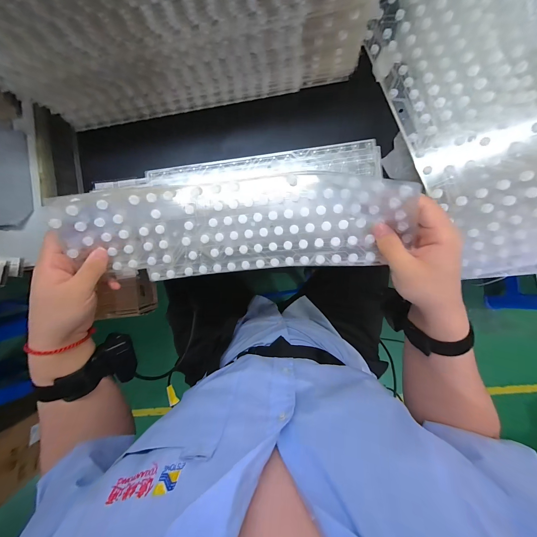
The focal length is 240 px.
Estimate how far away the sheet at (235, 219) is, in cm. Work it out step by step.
Edges: (48, 224), (420, 196)
Physical size ≈ 43.1 cm
Size in pixels = √((420 − 48)² + (224 − 196)²) = 373 px
Distance from the camera = focal length × physical size / size in pixels = 240 × 43.1 / 373 = 27.7 cm
